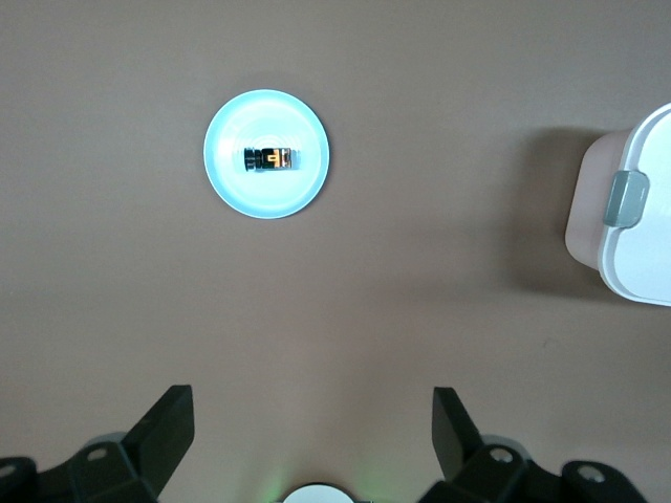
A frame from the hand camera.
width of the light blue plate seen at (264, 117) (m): 0.18
